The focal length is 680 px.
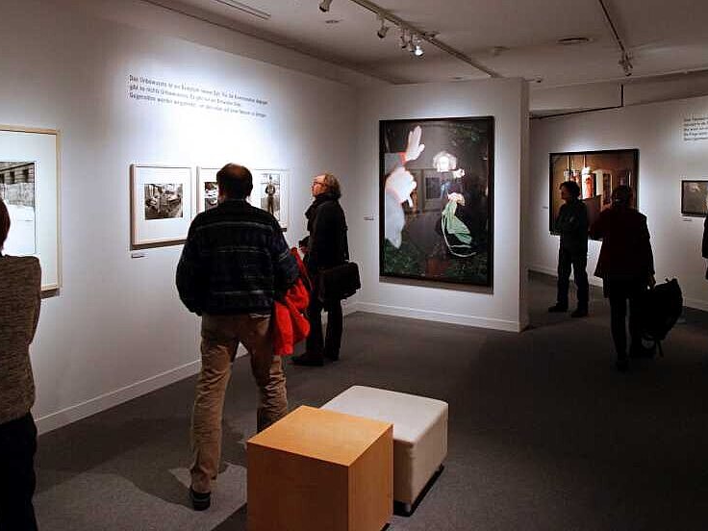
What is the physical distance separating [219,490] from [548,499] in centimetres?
192

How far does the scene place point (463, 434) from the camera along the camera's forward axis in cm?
500

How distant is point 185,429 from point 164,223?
77.5 inches

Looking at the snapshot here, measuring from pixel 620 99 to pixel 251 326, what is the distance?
1039 cm

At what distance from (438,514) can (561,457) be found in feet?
4.07

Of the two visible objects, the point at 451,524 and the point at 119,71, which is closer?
the point at 451,524

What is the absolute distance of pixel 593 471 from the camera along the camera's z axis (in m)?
4.38

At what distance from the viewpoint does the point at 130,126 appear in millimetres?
5626

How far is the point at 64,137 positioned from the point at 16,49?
70cm

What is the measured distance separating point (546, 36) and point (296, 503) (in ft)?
22.4

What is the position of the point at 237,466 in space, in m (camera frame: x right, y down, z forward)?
(-0.76, 1.29, 4.33)

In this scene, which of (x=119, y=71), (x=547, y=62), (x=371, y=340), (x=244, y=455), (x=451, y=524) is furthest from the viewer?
(x=547, y=62)

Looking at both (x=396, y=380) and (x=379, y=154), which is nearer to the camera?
(x=396, y=380)

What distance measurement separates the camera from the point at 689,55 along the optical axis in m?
9.45

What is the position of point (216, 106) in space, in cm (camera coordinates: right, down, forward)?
(-135, -157, 661)

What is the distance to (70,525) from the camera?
3547mm

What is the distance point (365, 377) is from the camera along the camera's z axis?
6454 millimetres

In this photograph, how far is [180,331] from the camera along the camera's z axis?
6361mm

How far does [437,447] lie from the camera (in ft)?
13.5

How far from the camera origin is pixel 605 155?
12.2 meters

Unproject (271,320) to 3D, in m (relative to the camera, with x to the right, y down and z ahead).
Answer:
(-0.47, 0.32, 3.84)

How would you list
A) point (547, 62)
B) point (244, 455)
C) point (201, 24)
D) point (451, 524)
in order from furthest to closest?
point (547, 62) > point (201, 24) > point (244, 455) > point (451, 524)
